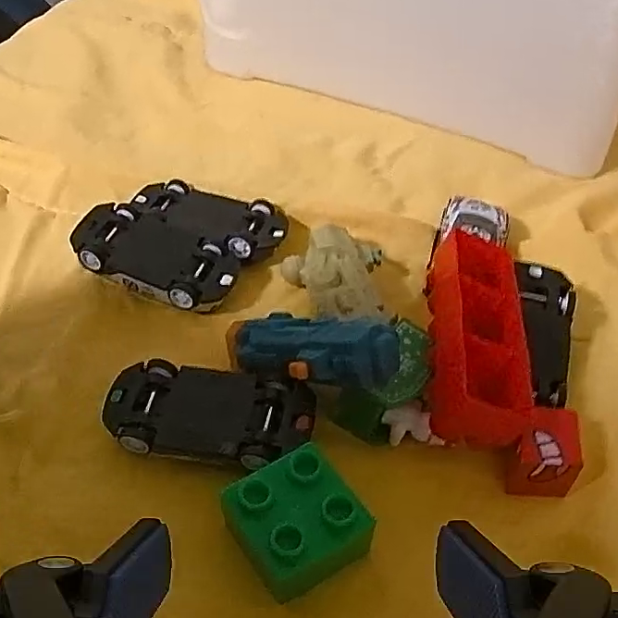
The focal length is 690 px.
**Compared to 4.9 cm, is the green brick wider?
[A] Yes
[B] No**
[B]

**The white bin is how far from the camera?
[A] 16.7 cm
[B] 50.9 cm
[C] 29.1 cm
[D] 88.9 cm**
[C]

**distance camera the red truck
[A] 37.6 cm
[B] 19.6 cm
[C] 10.3 cm**
[B]

